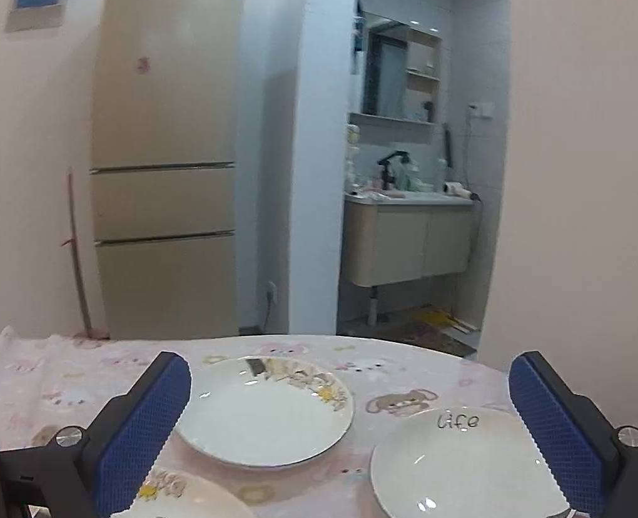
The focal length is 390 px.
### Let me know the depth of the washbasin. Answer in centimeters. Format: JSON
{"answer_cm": 180.7}

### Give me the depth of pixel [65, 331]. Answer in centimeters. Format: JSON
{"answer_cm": 154.2}

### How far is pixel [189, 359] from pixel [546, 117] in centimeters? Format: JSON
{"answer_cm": 66.4}

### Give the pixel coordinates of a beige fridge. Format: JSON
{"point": [164, 134]}

